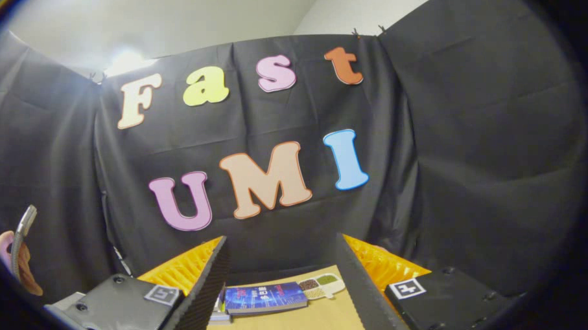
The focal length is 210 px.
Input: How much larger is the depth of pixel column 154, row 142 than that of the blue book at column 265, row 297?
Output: Roughly 30.8 centimetres
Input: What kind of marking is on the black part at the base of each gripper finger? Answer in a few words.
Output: A square black-and-white marker
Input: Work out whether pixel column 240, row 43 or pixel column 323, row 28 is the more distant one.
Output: Pixel column 323, row 28
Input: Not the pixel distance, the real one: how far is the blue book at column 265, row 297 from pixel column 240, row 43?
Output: Roughly 137.4 centimetres
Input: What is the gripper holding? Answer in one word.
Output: Nothing
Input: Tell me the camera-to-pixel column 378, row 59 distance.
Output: Roughly 99.5 centimetres
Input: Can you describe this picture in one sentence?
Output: A wide-angle view past two gripper fingers shows a few items on a light brown surface in front of a black curtain with colorful letters spelling "Fast UMI".
